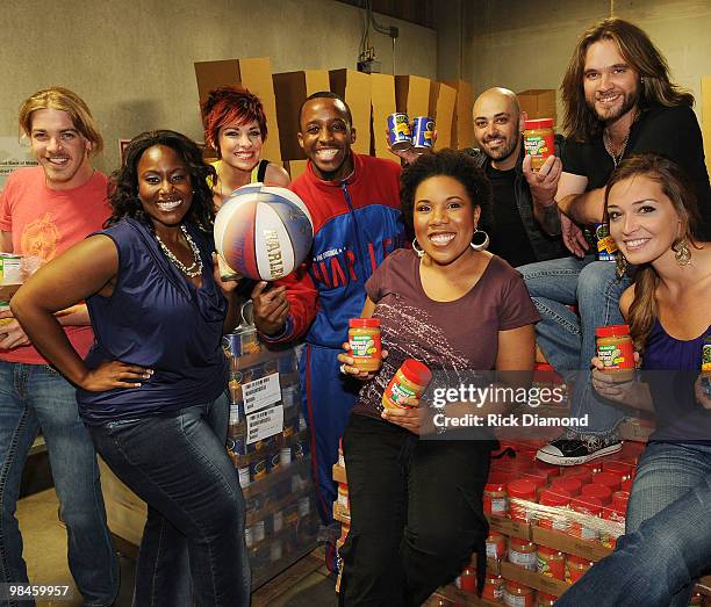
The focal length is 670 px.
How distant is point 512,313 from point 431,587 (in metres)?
0.89

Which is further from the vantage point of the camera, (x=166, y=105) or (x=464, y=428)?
(x=166, y=105)

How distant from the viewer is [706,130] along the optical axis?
4.82 m

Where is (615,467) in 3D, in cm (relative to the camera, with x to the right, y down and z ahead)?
(92, 58, 235)

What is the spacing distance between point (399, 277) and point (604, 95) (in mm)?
968

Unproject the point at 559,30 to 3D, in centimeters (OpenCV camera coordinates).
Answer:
(218, -291, 711)

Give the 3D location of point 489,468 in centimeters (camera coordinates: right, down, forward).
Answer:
(45, 55, 224)

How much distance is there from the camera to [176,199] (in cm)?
196

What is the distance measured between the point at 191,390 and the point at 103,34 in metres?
3.58

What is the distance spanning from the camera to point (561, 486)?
87.4 inches

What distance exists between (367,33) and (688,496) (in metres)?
6.28

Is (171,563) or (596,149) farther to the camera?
(596,149)

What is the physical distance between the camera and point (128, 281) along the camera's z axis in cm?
184

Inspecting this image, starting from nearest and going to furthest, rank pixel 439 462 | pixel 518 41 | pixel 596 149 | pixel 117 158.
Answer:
pixel 439 462
pixel 596 149
pixel 117 158
pixel 518 41

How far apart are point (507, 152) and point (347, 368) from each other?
140 centimetres

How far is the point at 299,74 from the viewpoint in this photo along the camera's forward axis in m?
4.82

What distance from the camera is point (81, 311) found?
2.18 m

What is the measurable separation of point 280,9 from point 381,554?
5.31 m

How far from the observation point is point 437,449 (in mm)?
2148

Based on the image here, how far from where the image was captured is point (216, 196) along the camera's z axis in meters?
3.12

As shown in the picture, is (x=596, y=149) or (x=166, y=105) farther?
(x=166, y=105)

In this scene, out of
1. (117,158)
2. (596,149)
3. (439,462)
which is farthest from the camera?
(117,158)

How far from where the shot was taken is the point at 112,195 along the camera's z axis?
2.01 meters
